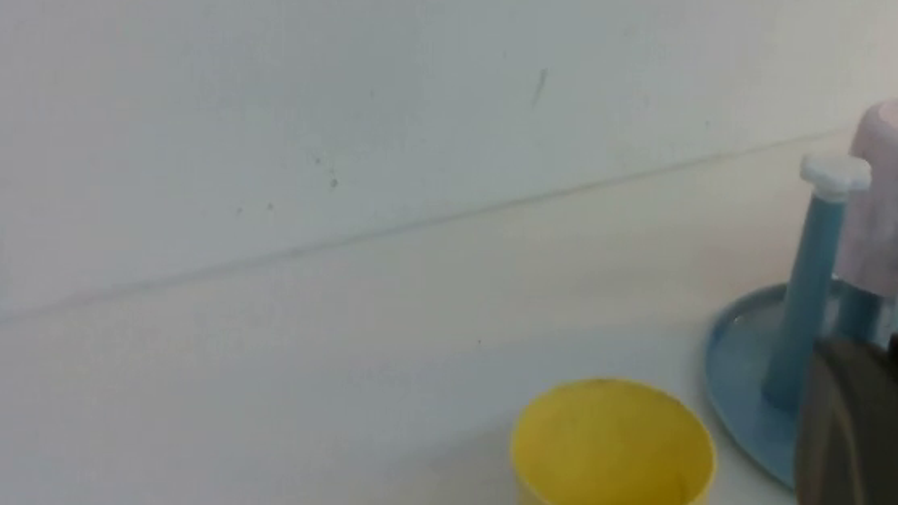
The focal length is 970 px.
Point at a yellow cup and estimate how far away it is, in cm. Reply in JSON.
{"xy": [611, 457], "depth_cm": 41.6}
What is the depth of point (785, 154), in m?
0.77
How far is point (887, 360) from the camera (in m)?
0.10
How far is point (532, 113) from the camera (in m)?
0.65
